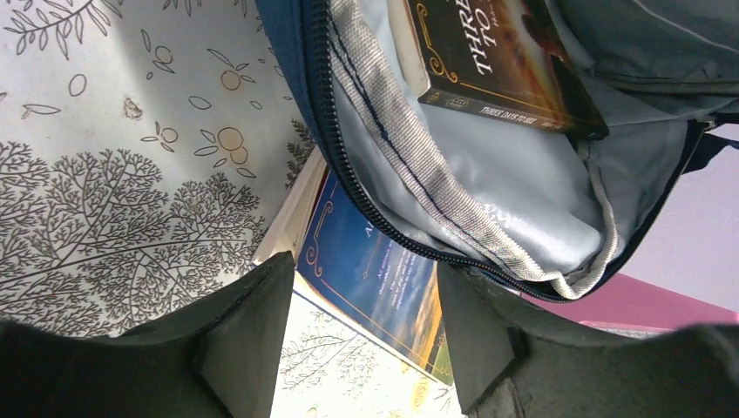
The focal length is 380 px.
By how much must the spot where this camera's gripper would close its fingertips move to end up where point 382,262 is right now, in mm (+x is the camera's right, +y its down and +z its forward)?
(8, 9, 59)

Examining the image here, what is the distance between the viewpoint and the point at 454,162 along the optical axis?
151mm

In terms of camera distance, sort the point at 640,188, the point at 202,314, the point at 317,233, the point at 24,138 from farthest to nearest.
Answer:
the point at 640,188 > the point at 317,233 > the point at 24,138 > the point at 202,314

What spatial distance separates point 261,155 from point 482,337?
0.403 feet

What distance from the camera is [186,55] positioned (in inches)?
5.52

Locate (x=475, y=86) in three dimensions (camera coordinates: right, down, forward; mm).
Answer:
(48, -58, 171)

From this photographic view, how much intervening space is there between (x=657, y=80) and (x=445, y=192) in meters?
0.31

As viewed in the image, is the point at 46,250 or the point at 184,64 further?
the point at 184,64

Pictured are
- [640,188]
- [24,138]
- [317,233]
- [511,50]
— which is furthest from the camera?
[640,188]

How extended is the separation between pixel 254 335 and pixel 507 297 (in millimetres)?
65

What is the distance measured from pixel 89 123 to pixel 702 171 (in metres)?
0.68

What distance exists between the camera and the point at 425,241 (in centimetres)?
13.5

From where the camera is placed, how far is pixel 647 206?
22.6 centimetres

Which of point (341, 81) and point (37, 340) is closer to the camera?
point (37, 340)

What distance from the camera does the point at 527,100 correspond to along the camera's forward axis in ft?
0.68

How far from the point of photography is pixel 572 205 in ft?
0.67

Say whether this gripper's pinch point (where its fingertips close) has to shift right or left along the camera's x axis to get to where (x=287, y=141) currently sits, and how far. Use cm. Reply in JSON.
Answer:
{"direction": "left", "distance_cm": 3.8}

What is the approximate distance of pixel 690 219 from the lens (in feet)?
1.77

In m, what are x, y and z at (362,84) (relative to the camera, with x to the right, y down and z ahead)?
(-0.003, -0.037, 0.109)

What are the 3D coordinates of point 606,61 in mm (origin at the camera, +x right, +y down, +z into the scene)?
(221, -143, 348)

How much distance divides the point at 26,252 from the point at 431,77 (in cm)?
14.7

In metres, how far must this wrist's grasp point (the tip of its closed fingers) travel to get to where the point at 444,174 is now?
0.05

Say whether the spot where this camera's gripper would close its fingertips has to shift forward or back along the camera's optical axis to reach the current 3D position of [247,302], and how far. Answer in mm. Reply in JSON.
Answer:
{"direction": "back", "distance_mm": 58}

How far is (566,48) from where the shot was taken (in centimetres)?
32.7

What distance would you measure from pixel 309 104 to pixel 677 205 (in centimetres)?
64.1

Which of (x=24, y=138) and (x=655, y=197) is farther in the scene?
(x=655, y=197)

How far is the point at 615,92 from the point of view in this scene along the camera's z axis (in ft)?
1.08
